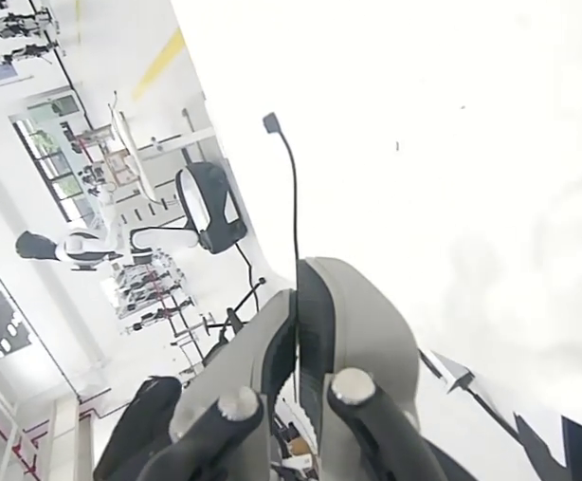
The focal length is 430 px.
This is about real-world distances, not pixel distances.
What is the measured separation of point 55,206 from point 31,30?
83.26 inches

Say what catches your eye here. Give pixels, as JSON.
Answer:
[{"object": "zip tie", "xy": [295, 196]}]

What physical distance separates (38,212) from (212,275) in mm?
3263

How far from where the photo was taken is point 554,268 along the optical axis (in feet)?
0.869

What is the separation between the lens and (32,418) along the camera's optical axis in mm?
5916

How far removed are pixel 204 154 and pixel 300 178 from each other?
2971 millimetres

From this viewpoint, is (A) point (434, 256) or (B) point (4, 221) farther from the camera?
(B) point (4, 221)

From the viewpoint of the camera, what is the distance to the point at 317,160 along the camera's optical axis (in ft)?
1.611

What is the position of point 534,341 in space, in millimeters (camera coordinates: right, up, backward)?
(178, -75, -300)

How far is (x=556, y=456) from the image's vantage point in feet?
2.529

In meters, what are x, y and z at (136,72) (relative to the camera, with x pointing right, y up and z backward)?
(-1.435, 1.525, -4.137)

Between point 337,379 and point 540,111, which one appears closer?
point 337,379

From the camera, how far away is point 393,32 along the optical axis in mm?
317

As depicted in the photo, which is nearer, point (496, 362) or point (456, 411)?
point (496, 362)

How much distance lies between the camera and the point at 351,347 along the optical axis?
98mm

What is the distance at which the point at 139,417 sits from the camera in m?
0.211

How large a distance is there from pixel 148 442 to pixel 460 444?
1.962 metres

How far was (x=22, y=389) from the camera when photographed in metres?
5.942
